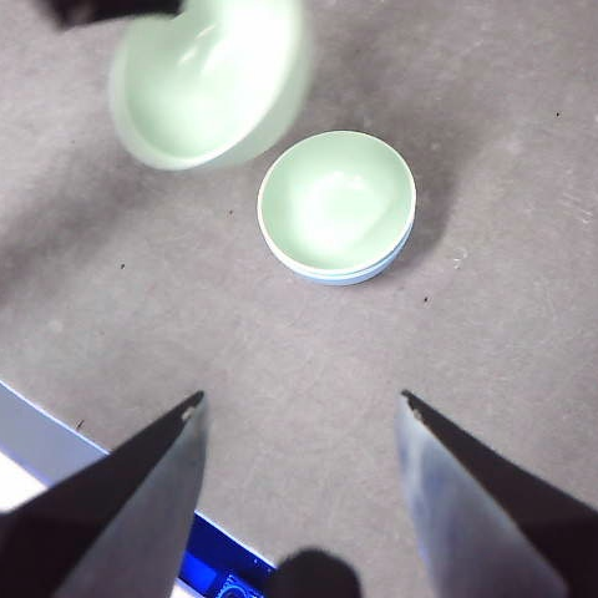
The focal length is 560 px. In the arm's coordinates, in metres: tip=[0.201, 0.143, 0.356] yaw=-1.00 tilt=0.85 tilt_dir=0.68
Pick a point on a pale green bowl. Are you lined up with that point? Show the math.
Pale green bowl: at (336, 198)
Spot straight below the gripper: (348, 528)
Gap right in the image ≈ -0.003 m
Gap up in the image ≈ 0.295 m
Image right, in the arm's axes = (cos(yaw), sin(yaw)) = (cos(-1.00), sin(-1.00)) = (0.540, -0.841)
Image up, in the arm's axes = (-sin(yaw), cos(yaw)) = (0.841, 0.540)
Move = gap right * image right + gap up * image up = -0.003 * (0.540, -0.841) + 0.295 * (0.841, 0.540) = (0.246, 0.162) m
Target = tip + move = (0.201, 0.143) + (0.246, 0.162) = (0.447, 0.305) m
Length of the move = sqrt(0.246^2 + 0.162^2) = 0.295 m
Lined up (within 0.02 m)? 0.295 >= 0.02, so no
